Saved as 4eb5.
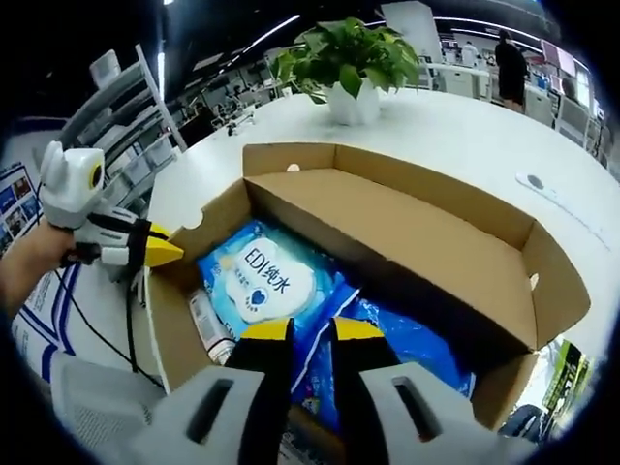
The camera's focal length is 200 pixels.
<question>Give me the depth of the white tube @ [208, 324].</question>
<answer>16.7 centimetres</answer>
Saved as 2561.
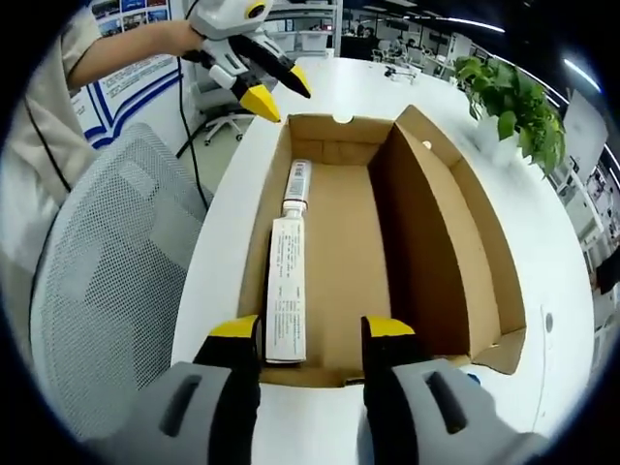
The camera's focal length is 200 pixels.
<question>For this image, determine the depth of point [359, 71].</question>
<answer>76.0 centimetres</answer>
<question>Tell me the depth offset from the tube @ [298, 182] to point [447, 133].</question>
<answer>17.5 centimetres</answer>
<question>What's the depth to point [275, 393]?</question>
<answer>14.5 centimetres</answer>
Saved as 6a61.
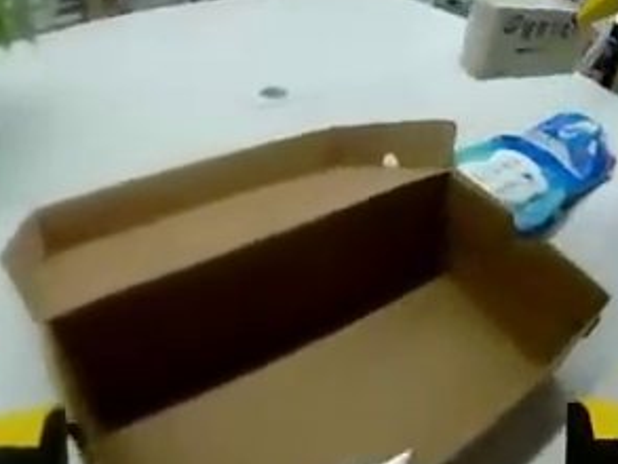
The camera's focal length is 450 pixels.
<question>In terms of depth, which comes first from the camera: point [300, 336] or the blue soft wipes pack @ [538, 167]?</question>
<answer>point [300, 336]</answer>
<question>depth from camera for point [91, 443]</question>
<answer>17.4 centimetres</answer>
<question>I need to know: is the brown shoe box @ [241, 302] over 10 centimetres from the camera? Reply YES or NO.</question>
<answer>YES</answer>
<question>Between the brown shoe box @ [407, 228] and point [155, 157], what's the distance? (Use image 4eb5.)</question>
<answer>227.1 centimetres</answer>
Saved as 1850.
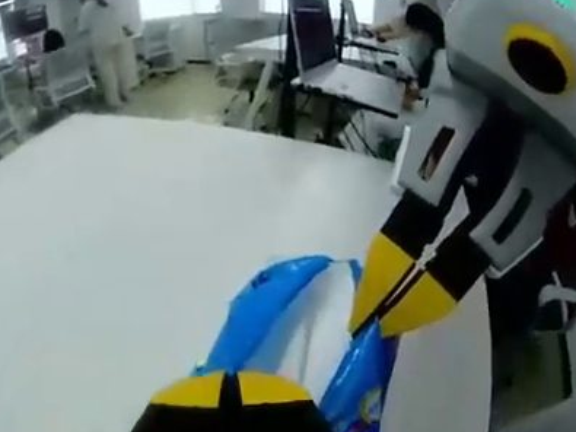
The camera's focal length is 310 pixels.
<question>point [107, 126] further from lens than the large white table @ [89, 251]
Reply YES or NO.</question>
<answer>YES</answer>
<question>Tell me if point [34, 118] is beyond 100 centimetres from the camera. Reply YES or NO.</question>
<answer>YES</answer>
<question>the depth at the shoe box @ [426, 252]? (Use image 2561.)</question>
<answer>16.8 centimetres</answer>
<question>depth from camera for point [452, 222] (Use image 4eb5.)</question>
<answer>16.5 centimetres</answer>
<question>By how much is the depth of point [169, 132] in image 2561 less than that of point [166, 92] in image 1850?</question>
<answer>192.6 centimetres</answer>
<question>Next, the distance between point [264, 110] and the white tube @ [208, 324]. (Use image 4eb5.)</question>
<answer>134.9 centimetres</answer>
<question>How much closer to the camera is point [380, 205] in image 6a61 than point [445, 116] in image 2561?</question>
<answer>20.6 centimetres</answer>
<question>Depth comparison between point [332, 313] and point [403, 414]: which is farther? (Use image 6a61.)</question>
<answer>point [332, 313]</answer>
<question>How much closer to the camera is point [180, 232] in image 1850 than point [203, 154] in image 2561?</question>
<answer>119.1 centimetres</answer>
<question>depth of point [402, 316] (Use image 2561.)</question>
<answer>18.2 centimetres</answer>
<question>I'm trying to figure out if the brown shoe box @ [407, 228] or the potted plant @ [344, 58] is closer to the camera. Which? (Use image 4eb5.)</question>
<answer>the brown shoe box</answer>
